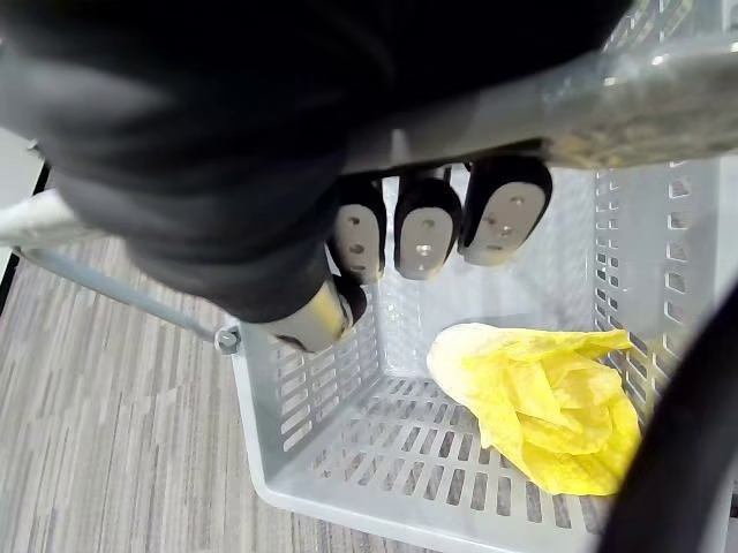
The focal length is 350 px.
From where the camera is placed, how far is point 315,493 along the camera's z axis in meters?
0.240

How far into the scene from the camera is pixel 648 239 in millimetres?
178

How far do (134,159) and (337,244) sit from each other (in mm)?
56

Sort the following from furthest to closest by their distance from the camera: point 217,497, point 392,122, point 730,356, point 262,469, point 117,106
point 217,497 > point 262,469 > point 730,356 > point 392,122 > point 117,106

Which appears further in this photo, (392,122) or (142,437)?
(142,437)

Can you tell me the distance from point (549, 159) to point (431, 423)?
0.248 m

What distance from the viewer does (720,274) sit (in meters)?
0.121

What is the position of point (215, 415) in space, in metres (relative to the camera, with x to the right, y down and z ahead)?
(-0.324, 0.281, 0.777)

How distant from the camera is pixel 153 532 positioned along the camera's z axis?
2.292 feet

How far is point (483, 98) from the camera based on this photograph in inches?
2.39

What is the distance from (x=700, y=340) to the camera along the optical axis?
0.131 m

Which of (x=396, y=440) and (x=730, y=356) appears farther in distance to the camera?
(x=396, y=440)

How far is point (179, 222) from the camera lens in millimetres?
54

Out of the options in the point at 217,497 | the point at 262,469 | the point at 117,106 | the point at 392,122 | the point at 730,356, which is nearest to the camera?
the point at 117,106

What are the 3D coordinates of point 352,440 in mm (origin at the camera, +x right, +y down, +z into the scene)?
(-6, 123, 283)

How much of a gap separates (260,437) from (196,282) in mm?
205

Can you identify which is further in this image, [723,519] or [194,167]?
[723,519]

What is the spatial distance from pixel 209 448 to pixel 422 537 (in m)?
0.676

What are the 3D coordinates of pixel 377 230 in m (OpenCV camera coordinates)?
(0.005, -0.015, 0.089)

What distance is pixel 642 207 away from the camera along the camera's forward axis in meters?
0.181

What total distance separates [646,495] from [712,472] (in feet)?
0.100

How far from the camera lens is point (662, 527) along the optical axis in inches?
5.20

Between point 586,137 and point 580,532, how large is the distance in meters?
0.190
